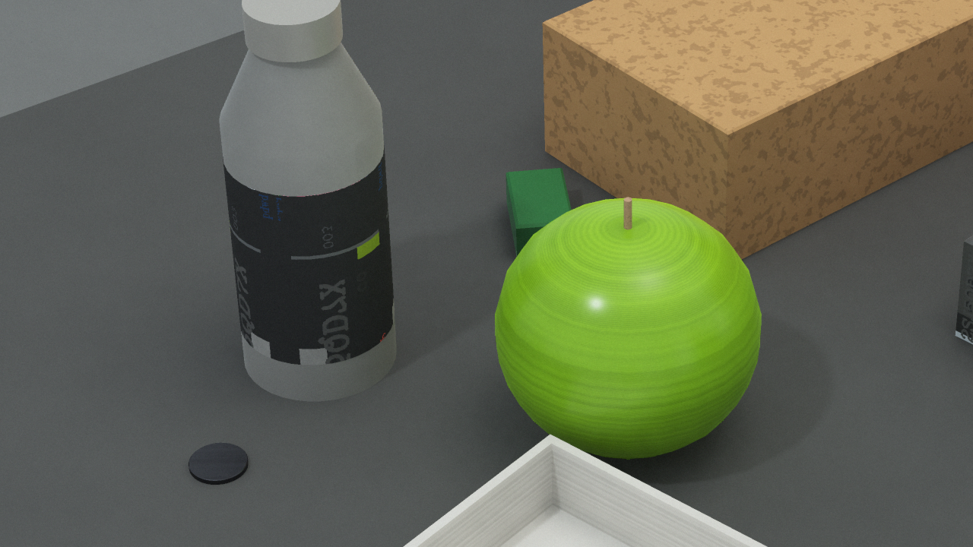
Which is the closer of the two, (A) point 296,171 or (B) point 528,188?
(A) point 296,171

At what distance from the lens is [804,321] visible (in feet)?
2.936

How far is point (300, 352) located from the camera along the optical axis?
33.70 inches

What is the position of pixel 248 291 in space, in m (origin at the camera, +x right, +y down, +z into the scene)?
(-0.076, 0.006, 0.853)

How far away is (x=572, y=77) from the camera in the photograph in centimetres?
95.0

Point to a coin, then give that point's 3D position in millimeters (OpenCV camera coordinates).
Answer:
(218, 463), at (-84, 60, 840)

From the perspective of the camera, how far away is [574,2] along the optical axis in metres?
1.073

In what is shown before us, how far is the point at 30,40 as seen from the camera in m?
2.689

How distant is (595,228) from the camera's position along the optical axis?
31.91 inches

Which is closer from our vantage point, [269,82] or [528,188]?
[269,82]

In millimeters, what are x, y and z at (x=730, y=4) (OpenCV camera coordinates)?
(87, -97, 956)

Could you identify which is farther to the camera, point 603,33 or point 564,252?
point 603,33

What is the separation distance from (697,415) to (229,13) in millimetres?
1968

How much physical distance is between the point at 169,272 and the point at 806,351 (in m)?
0.223

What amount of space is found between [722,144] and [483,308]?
0.098 m

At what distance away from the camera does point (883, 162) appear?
95.1 cm

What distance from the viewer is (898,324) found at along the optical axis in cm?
89.2

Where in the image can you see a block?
(534, 201)

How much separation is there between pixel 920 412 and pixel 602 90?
0.169 metres
